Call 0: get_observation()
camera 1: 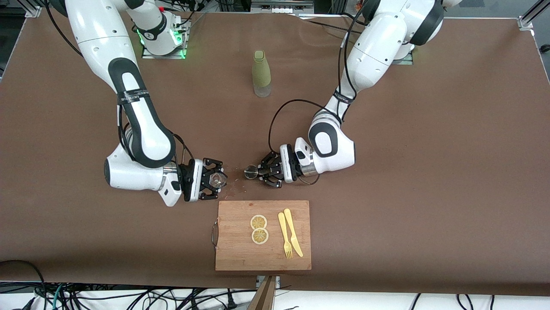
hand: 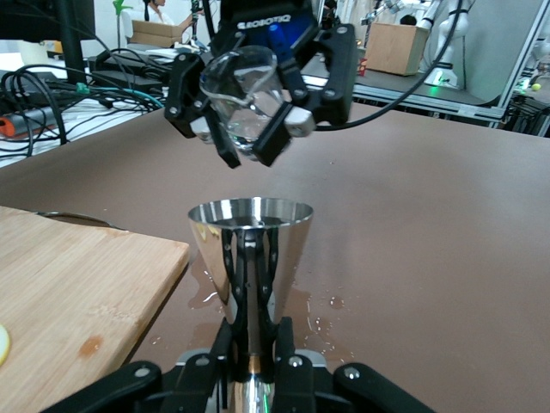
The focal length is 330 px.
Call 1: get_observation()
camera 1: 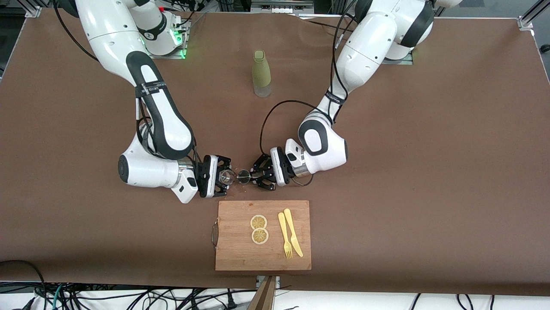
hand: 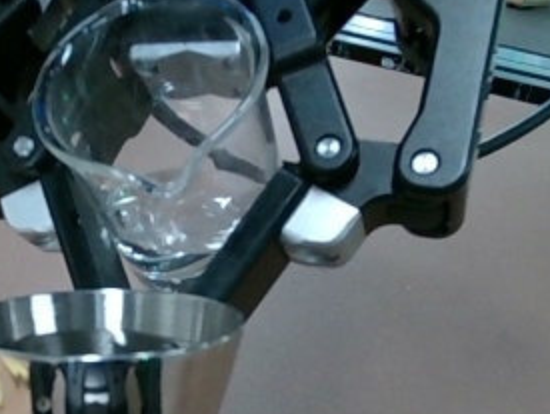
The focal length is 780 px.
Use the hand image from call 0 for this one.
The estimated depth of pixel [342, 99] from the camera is 193mm.
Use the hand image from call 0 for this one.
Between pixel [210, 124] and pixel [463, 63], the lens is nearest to pixel [210, 124].
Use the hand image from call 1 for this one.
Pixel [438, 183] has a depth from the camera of 189mm.
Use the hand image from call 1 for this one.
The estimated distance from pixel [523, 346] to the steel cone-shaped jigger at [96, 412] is 420mm.
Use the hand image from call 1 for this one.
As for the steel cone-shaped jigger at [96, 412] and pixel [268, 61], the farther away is pixel [268, 61].
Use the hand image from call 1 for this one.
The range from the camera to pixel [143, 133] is 202mm.
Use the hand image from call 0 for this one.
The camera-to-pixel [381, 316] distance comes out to 282mm.
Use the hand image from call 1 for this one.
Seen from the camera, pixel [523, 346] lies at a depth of 480mm.
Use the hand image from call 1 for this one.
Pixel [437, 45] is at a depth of 205mm.
